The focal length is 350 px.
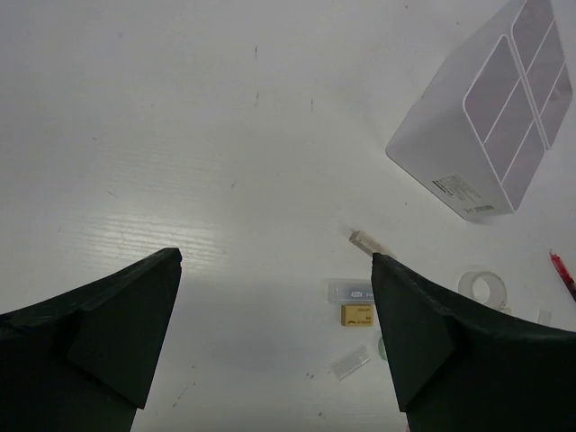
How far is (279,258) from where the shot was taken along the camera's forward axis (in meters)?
0.372

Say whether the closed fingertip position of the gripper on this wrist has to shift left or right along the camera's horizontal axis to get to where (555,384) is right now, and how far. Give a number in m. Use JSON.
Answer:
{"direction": "right", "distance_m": 0.045}

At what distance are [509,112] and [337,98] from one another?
0.181 metres

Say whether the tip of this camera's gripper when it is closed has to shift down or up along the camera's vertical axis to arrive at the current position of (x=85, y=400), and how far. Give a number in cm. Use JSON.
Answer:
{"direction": "down", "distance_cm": 2.6}

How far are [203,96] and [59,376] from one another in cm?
34.7

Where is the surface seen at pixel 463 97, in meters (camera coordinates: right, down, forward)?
(0.150, -0.104, 0.300)

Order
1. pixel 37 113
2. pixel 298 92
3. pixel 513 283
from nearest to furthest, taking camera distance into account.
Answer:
pixel 37 113, pixel 298 92, pixel 513 283

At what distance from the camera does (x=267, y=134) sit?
38.9 centimetres

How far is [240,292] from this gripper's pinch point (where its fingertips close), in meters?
0.219

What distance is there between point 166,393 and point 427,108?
0.387 m

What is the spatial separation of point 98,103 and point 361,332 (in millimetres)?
360

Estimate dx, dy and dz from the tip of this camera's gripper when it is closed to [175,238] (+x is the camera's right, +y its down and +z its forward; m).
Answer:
(-0.105, 0.003, 0.198)

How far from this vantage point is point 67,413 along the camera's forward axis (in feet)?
0.255

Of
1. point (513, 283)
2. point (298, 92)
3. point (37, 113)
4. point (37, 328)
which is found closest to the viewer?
point (37, 328)

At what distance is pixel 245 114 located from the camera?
0.386 m

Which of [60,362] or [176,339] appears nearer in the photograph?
[60,362]

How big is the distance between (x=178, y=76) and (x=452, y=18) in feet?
1.261

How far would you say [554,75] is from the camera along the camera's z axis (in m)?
0.389

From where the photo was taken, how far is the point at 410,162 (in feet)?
1.341

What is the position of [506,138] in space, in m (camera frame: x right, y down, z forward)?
(0.216, -0.080, 0.347)

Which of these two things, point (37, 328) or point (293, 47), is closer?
point (37, 328)

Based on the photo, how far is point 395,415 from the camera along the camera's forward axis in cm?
38.0

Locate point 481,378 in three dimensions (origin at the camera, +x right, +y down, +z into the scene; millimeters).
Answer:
(36, 29, 64)

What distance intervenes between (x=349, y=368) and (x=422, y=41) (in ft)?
1.381

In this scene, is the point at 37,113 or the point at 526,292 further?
the point at 526,292

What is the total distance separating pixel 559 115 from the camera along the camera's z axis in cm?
41.1

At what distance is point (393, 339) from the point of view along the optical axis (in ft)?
0.383
